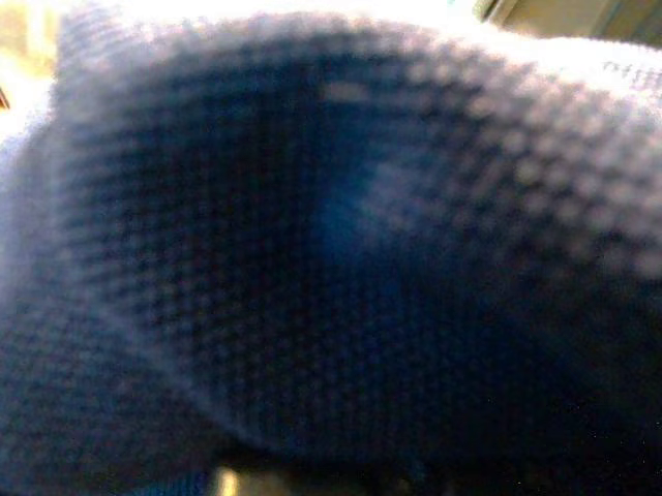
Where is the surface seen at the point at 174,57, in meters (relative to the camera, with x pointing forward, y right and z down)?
(0.042, -0.016, -0.019)

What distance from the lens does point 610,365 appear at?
0.04 metres

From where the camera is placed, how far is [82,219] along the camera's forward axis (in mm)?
50

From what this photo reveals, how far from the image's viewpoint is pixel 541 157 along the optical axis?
0.136 feet

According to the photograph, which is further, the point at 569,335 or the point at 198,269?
the point at 198,269

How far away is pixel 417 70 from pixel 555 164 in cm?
1.7

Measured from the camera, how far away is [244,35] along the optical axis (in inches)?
1.65

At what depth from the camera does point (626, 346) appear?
0.03 meters

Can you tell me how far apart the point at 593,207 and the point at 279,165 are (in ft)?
0.11

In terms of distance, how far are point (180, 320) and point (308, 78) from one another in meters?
0.03

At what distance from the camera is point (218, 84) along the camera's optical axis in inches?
1.69

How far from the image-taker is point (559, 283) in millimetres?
42

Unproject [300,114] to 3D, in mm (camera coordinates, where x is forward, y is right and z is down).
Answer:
(46, -3, -14)

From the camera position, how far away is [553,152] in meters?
0.04

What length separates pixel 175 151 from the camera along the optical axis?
4.6 centimetres

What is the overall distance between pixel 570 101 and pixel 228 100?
0.04m

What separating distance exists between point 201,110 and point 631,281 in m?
0.05

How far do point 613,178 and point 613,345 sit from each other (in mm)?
16

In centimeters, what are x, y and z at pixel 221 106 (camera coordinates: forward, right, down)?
(4.4, -1.1, -1.4)
